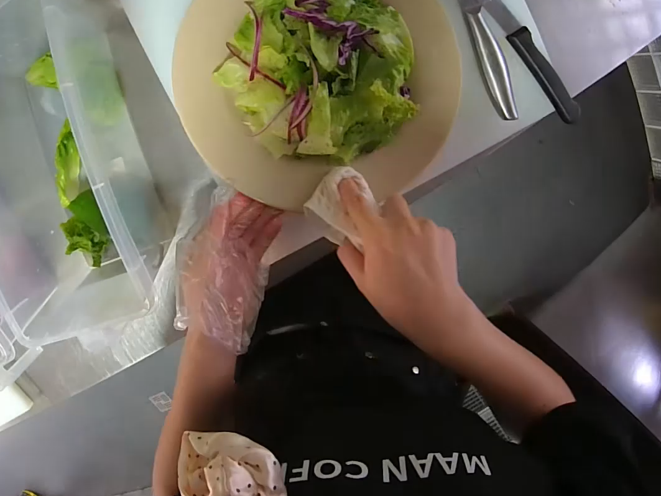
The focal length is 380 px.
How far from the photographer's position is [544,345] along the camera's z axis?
3.474 ft

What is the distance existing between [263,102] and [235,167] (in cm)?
6.5

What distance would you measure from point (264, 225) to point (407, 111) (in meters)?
0.17

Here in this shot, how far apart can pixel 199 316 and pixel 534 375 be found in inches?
11.02

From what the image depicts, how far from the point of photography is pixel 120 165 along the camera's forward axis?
0.34 meters

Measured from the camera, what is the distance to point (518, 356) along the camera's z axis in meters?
0.28

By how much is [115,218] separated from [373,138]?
22.3 cm

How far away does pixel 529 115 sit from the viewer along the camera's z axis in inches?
14.82

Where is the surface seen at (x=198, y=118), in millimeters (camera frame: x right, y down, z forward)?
(-114, -112, 306)

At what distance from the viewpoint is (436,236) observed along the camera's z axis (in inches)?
11.28

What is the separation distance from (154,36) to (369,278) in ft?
0.94

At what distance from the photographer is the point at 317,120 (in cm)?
28.9

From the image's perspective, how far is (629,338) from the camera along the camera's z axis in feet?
5.01

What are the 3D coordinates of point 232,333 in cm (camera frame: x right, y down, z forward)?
(-8.0, 7.1, 30.2)

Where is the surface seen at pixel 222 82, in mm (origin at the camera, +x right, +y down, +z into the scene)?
(-93, -143, 301)

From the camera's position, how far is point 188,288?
0.29 metres

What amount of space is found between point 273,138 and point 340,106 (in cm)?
6.4

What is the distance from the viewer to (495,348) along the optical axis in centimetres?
27.0
